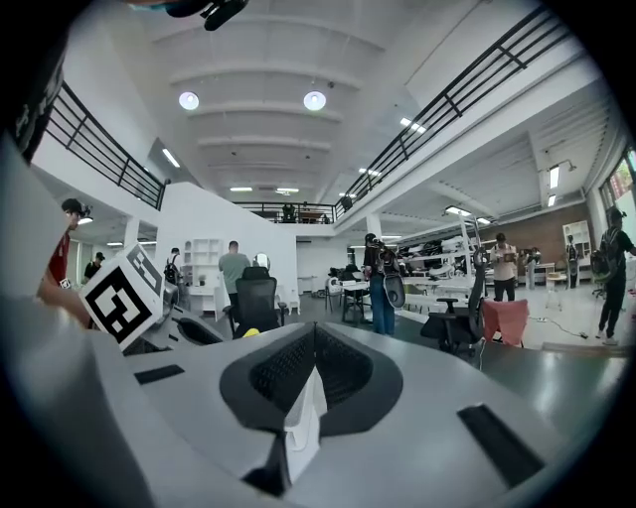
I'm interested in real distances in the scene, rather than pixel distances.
> How distant is pixel [235, 183] from pixel [209, 292]? Tell me briefly.
That's roughly 6.12 m.
> Let me know the depth of pixel [230, 132]. Tell me briefly.
Its depth is about 3.96 m.
> Tell me the distance from the camera to pixel [278, 129]. Tell me briefly.
I'd estimate 4.24 m.
> From the camera, how far is pixel [209, 292]? Tell me briefly.
Depth: 2.74 m.
> For this photo, is pixel [303, 188] or pixel [321, 134] closer to the camera? Tell me briefly.
Pixel [321, 134] is closer to the camera.
> Depth comparison between pixel [235, 183] and pixel [410, 296]: which is farther? Tell me briefly.
Pixel [235, 183].
> Say how far pixel [230, 132] is from pixel [278, 129]. Tell me briefly.
~1.75 m
> Next, the distance between pixel [410, 296] and pixel [321, 134]. Tell me briefly.
Just about 5.81 m.
